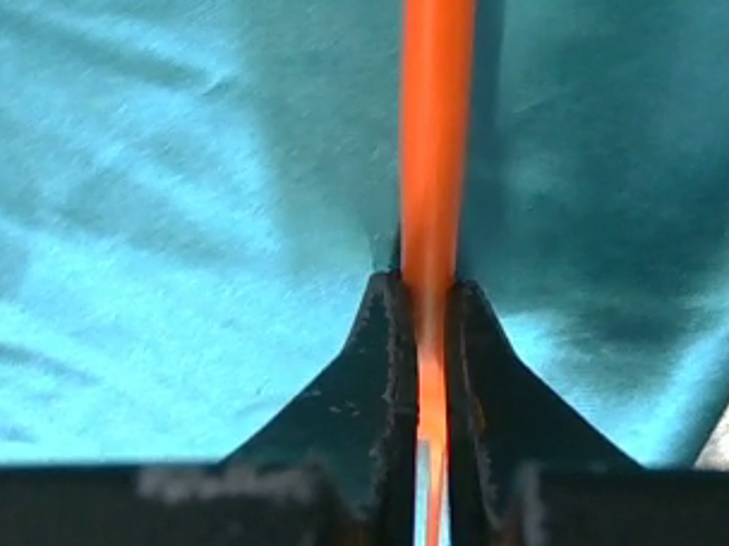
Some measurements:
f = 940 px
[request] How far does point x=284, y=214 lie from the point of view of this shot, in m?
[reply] 0.155
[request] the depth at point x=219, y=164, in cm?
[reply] 15.2
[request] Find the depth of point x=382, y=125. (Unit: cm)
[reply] 13.6
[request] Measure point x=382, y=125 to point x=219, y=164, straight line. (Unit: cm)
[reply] 3.0
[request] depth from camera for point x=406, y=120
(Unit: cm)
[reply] 12.8
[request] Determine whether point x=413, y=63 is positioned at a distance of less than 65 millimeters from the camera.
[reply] No.
